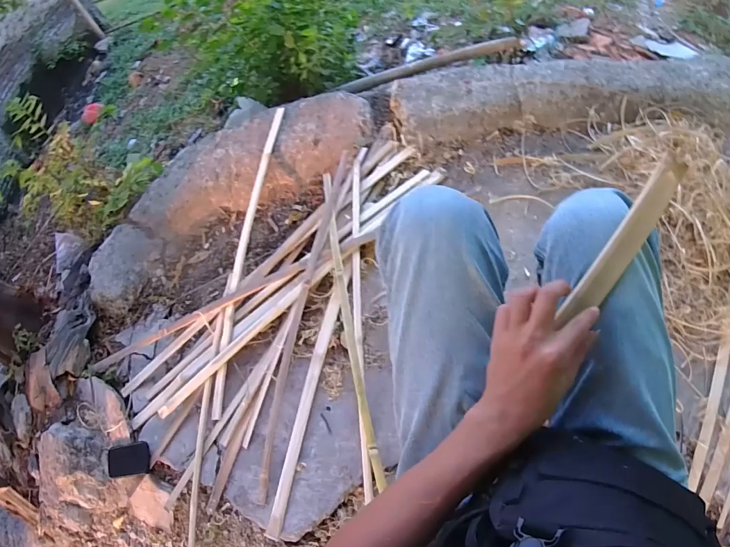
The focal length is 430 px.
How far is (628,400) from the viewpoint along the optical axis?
0.361 meters

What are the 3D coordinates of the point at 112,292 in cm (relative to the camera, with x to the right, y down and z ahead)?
(-73.7, 5.3, 108.2)

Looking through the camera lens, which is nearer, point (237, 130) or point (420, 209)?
point (420, 209)

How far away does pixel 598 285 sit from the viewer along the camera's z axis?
36.9 centimetres

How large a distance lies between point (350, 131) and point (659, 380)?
3.228ft

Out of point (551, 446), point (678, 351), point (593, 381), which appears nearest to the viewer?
point (551, 446)

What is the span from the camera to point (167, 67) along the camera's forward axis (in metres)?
2.649

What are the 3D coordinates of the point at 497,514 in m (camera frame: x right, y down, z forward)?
(0.098, 0.198, 0.298)

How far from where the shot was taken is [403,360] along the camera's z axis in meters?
0.453

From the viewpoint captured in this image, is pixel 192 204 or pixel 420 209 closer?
pixel 420 209

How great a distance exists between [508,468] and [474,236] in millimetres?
237

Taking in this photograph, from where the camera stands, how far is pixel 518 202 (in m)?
0.984

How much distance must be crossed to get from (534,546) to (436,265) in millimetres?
282

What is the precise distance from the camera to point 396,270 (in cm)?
46.5

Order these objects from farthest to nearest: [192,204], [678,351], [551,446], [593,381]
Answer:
[192,204], [678,351], [593,381], [551,446]

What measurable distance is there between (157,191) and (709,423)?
1.541m

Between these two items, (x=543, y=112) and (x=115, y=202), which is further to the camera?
(x=115, y=202)

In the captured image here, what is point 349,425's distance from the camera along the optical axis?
0.838 m

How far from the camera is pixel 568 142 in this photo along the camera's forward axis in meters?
1.005

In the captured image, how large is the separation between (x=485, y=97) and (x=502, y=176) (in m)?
0.233

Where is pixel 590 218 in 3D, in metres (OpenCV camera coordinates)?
(0.226, -0.057, 0.389)

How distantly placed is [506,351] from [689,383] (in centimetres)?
63.0

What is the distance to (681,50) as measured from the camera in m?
1.464
